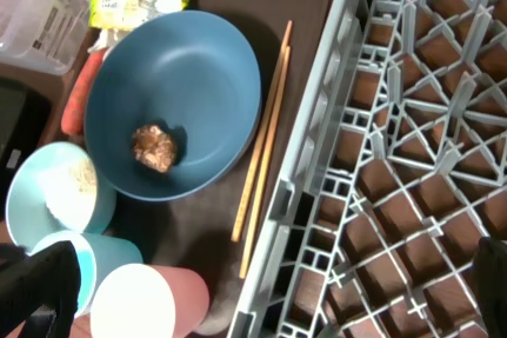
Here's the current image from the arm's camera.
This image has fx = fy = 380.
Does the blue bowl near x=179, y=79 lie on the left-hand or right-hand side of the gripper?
Looks like left.
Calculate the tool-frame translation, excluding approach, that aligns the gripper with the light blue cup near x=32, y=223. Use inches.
It's 11.0in to the left and 7.8in down in the gripper's frame.
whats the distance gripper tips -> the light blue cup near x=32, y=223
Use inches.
Close to 17.2in.
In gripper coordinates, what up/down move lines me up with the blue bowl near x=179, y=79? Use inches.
The gripper's vertical error to the blue bowl near x=179, y=79, expressed in its own frame, is 2.2in down.
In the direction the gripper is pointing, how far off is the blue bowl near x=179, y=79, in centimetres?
The blue bowl near x=179, y=79 is 35.5cm ahead.
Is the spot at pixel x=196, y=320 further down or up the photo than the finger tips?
In the photo, the spot at pixel x=196, y=320 appears further down.
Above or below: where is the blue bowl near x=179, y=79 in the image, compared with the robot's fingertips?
In the image, the blue bowl near x=179, y=79 is above the robot's fingertips.
